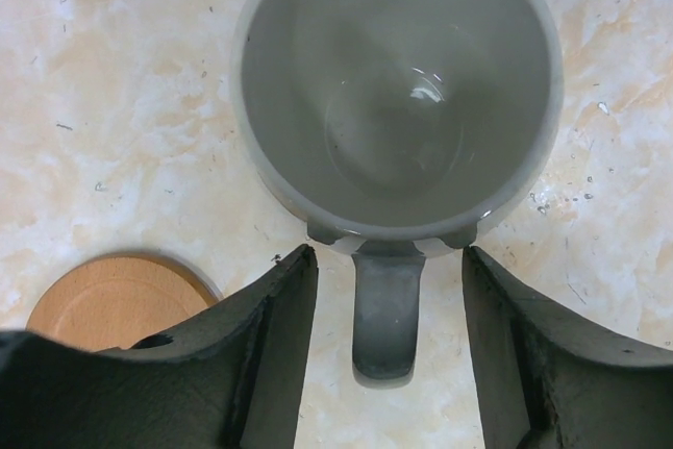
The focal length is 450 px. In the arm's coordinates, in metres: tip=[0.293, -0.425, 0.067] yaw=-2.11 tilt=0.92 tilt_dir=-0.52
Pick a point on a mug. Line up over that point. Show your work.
Mug: pixel (399, 85)
Going straight down, the gripper lands at: (388, 257)
Gap right in the picture ≈ 0.003 m
Gap up in the picture ≈ 0.063 m
Picture right, in the arm's axes = (cos(yaw), sin(yaw)) = (cos(-2.11), sin(-2.11)) = (-0.513, -0.858)
Picture up, in the arm's axes = (-sin(yaw), cos(yaw)) = (0.858, -0.513)
Move = gap right * picture right + gap up * picture up = 0.003 * (-0.513, -0.858) + 0.063 * (0.858, -0.513) = (0.053, -0.035) m
New position = tip + move = (0.293, -0.425) + (0.053, -0.035) = (0.346, -0.460) m
Distance to move = sqrt(0.053^2 + (-0.035)^2) = 0.064 m
Lined up before moving (within 0.02 m)? 0.064 >= 0.02, so no
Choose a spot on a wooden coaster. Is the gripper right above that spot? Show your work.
Wooden coaster: pixel (118, 298)
Going straight down, the gripper lands at: (388, 257)
Gap right in the picture ≈ -0.119 m
Gap up in the picture ≈ -0.022 m
Picture right, in the arm's axes = (cos(yaw), sin(yaw)) = (cos(-2.11), sin(-2.11)) = (-0.513, -0.858)
Picture up, in the arm's axes = (-sin(yaw), cos(yaw)) = (0.858, -0.513)
Move = gap right * picture right + gap up * picture up = -0.119 * (-0.513, -0.858) + (-0.022) * (0.858, -0.513) = (0.042, 0.113) m
New position = tip + move = (0.293, -0.425) + (0.042, 0.113) = (0.335, -0.312) m
Distance to move = sqrt(0.042^2 + 0.113^2) = 0.121 m
Lined up (within 0.02 m)? 0.121 >= 0.02, so no
